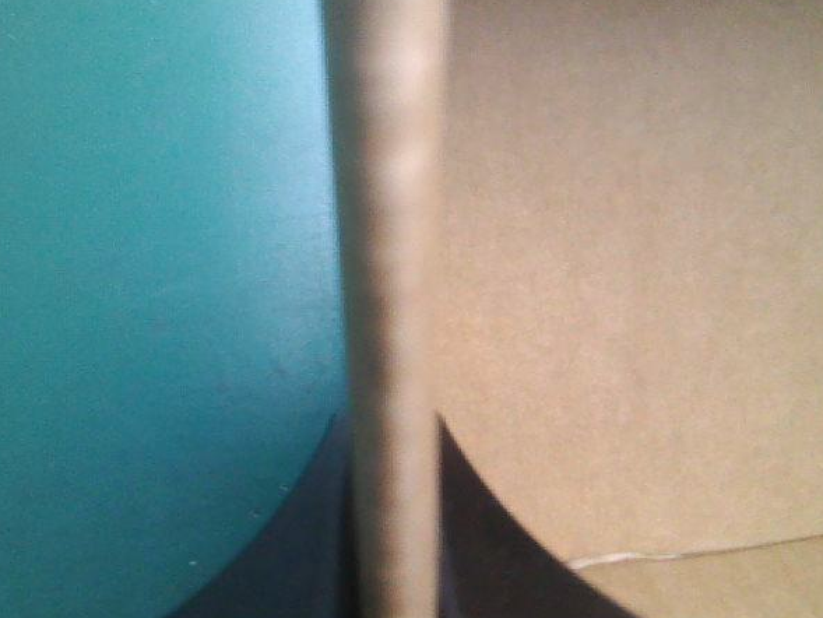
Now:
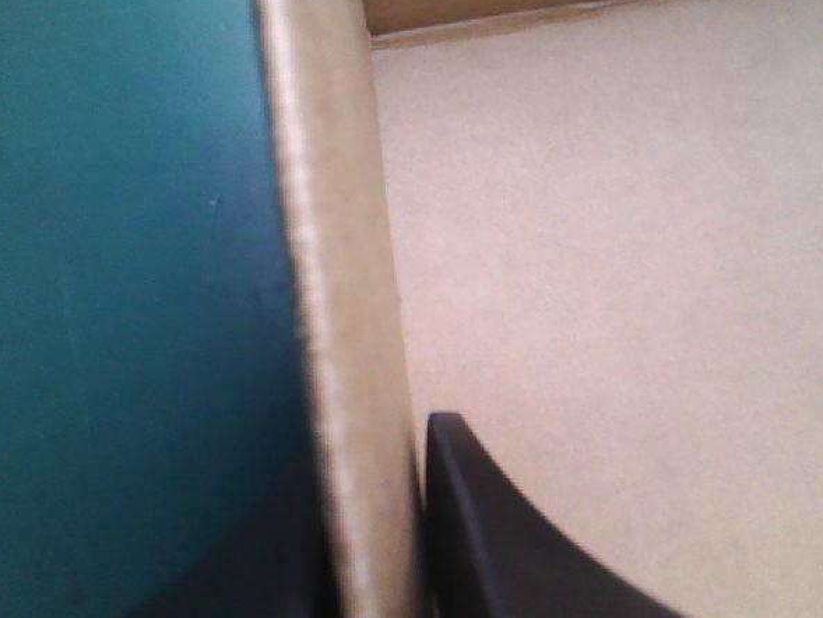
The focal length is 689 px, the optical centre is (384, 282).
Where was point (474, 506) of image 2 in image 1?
on the gripper
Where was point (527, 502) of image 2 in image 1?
on the gripper
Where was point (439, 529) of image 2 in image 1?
on the gripper
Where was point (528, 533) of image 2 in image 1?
on the gripper
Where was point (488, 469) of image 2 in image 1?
on the gripper
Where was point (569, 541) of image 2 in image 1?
on the gripper
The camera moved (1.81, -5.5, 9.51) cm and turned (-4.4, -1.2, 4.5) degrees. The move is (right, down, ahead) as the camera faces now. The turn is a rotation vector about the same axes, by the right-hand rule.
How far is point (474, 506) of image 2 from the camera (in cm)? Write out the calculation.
In image 1: it moves with the camera, so can't triangulate
Estimated depth ≈ 8.5 cm
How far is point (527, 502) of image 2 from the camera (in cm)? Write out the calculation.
In image 1: it moves with the camera, so can't triangulate
Estimated depth ≈ 8.7 cm
